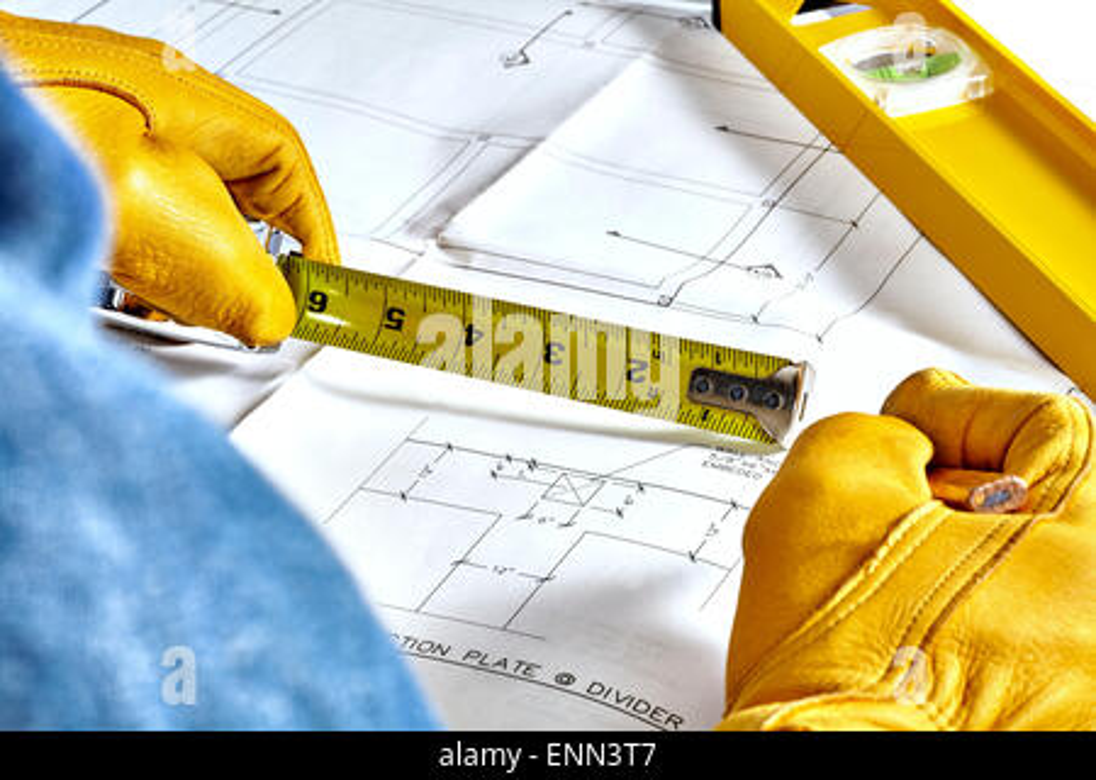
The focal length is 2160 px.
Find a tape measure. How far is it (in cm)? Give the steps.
Position in the image: (522, 347)
Opposite edges: (108, 279), (804, 400)
Size in pixels = sqrt((804 - 108)**2 + (400 - 279)**2) = 706 px
Physical size ~ 21.5 cm
Depth = focal length * physical size / size in pixels = 2160 * 21.5 / 706 = 65.8 cm
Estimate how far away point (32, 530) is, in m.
0.361
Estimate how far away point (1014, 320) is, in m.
0.664
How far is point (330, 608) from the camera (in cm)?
37.6
